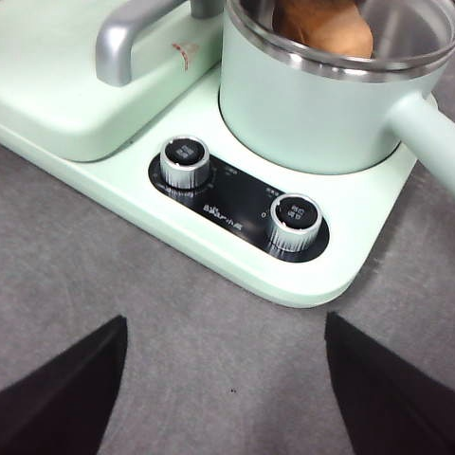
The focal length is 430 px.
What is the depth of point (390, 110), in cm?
26.6
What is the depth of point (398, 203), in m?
0.375
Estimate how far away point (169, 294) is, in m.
0.306
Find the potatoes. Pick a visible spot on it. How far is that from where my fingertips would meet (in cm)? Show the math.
Where the fingertips would meet: at (229, 328), depth ~ 12.3 cm
Potatoes: at (324, 26), depth ~ 28.7 cm
Ahead = object depth - fingertip depth = 28.7 - 12.3 = 16.4 cm
Right of the fingertips ~ 6.5 cm
Down from the fingertips ~ -16.3 cm
Distance = sqrt(ahead**2 + right**2 + down**2) = sqrt(16.4**2 + 6.5**2 + (-16.3)**2) = 24.0 cm
